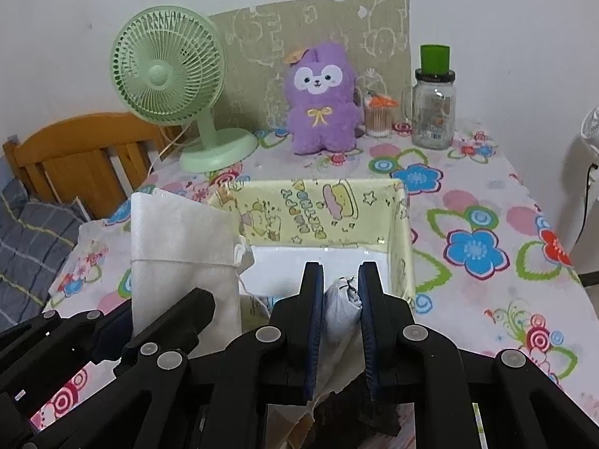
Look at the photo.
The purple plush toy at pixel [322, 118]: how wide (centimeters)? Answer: Just about 12.4 centimeters.
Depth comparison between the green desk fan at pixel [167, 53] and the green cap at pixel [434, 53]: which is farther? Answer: The green cap is farther.
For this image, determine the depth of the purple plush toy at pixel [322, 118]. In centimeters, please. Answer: I'd estimate 56.4 centimeters.
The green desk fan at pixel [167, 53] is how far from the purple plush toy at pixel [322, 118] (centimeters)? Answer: Around 29.6 centimeters, point to point.
